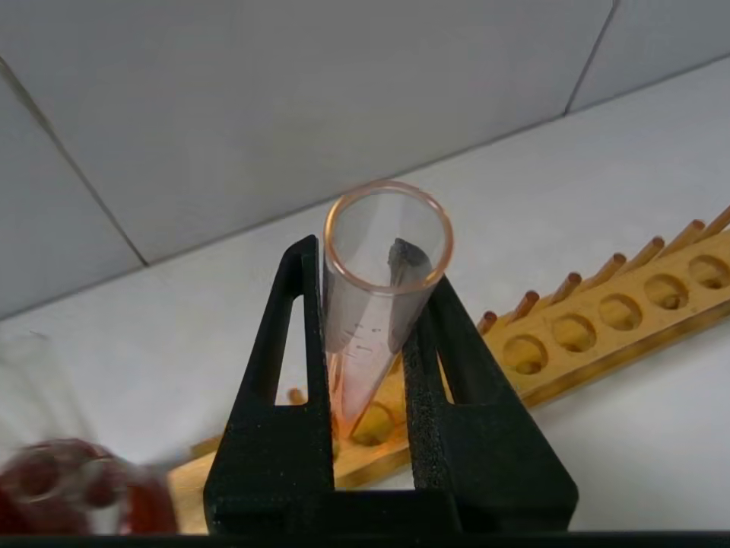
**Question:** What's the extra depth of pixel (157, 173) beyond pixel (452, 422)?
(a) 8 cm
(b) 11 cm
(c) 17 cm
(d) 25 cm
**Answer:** d

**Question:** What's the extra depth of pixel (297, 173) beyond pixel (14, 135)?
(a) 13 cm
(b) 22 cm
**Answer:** a

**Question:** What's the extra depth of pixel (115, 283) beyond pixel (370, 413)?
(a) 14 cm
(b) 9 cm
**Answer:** a

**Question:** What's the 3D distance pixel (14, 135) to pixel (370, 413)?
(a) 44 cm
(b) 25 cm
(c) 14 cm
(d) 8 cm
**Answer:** b

